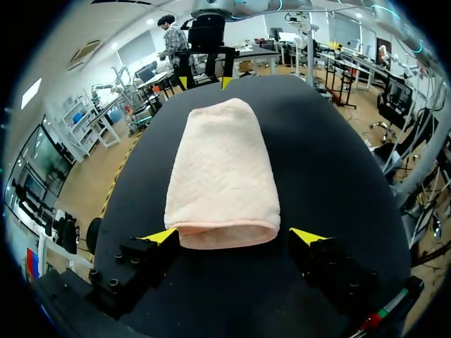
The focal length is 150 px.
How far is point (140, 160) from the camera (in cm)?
36.3
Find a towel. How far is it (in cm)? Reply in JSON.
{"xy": [223, 198], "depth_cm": 19.5}
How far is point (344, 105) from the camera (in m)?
1.591
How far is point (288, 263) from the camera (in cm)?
16.4
